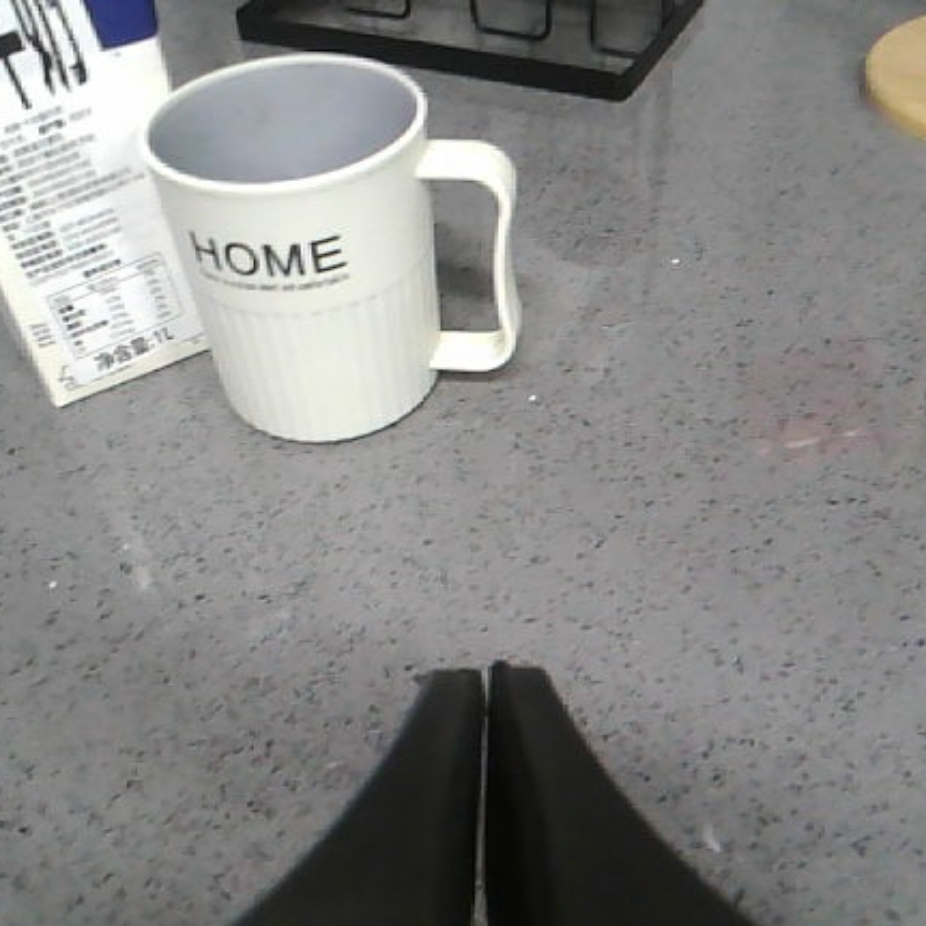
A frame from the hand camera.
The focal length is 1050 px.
Suppose you stand behind the camera facing the same way. Which shoulder, right or left, is the milk closer to?
A: left
B: right
A
If you rotated the image a half turn, which side of the milk would the cup be on, right or left?
A: left
B: right
A
Suppose a robot must pull the cup, not push it, so it lines up with the image centre. Which side of the cup should the gripper hold, left or right?
A: right
B: left
A
